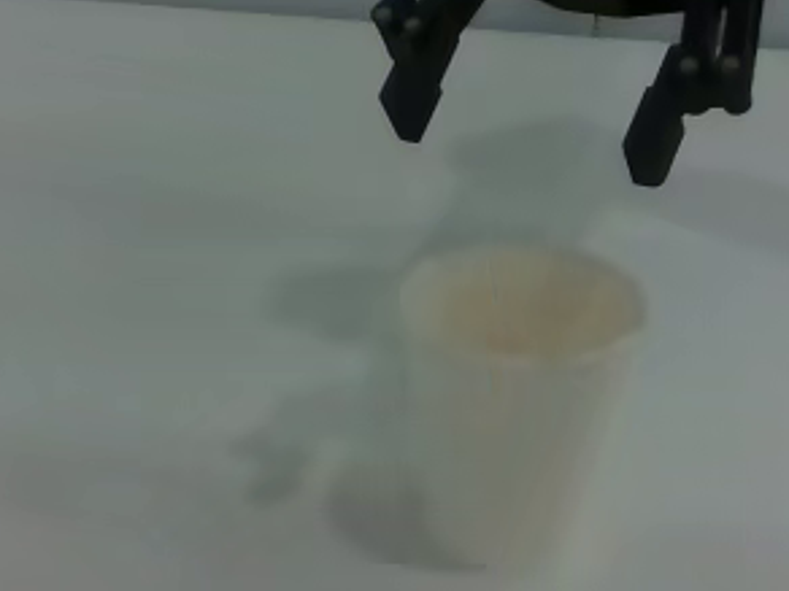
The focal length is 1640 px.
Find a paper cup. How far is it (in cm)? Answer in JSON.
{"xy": [520, 335], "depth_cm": 49.9}
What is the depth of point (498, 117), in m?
0.802
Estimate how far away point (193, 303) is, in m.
0.637
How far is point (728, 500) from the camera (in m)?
0.529
